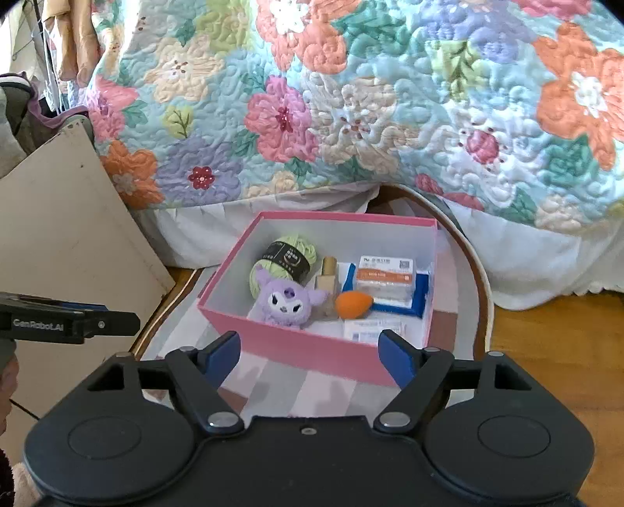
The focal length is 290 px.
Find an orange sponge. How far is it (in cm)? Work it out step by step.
Position in the image: (353, 304)
Opposite edges: (334, 305), (373, 303)
Apparent size = √((373 - 334)² + (305 - 303)²) = 39 px
Physical size ≈ 5.3 cm
Depth = focal length × physical size / apparent size = 290 × 5.3 / 39 = 39.4 cm
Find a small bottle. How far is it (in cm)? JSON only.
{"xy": [327, 279], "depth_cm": 43.4}
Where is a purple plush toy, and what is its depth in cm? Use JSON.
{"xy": [286, 302], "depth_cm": 39.0}
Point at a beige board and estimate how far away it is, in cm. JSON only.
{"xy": [58, 233], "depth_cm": 31.4}
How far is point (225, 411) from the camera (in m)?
0.060
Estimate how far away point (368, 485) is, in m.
0.040
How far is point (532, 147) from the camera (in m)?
0.208
